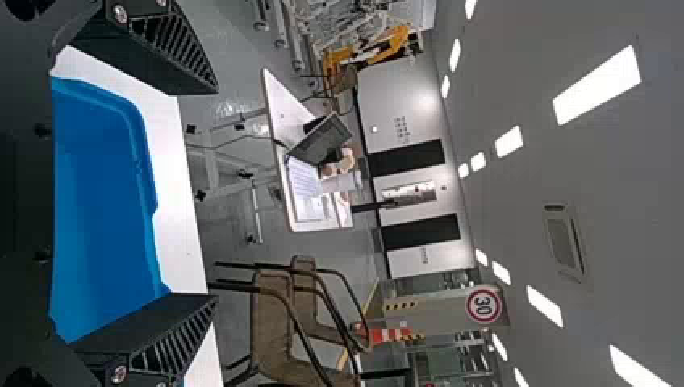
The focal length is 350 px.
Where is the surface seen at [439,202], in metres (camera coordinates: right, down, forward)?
(2.418, 0.278, 9.214)

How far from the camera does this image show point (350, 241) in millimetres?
6320

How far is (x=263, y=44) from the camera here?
3542mm

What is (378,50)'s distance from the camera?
648.1 centimetres

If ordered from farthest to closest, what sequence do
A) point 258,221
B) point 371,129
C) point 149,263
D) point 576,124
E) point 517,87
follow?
point 371,129, point 517,87, point 576,124, point 258,221, point 149,263

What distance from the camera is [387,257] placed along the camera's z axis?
9778 millimetres

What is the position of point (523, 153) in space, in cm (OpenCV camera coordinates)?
(242.2, -52.2, 480.5)

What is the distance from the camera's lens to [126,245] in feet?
1.200

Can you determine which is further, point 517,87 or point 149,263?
point 517,87

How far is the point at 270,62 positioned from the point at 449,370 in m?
9.741

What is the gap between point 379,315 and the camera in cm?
784.7

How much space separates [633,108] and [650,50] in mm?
415

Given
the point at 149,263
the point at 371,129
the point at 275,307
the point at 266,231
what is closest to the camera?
the point at 149,263

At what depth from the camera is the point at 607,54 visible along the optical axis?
2.651 m

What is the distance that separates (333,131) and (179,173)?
2.854 ft

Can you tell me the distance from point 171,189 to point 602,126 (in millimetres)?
3397

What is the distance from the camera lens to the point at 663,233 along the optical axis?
7.894ft

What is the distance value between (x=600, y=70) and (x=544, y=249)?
2.753 meters

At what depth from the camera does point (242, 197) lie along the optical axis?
94.66 inches

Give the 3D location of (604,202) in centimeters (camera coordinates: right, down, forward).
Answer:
(226.5, 9.3, 306.8)

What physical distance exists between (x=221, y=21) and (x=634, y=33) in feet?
9.618

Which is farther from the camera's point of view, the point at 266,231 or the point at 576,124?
the point at 576,124

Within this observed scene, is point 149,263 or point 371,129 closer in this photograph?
point 149,263
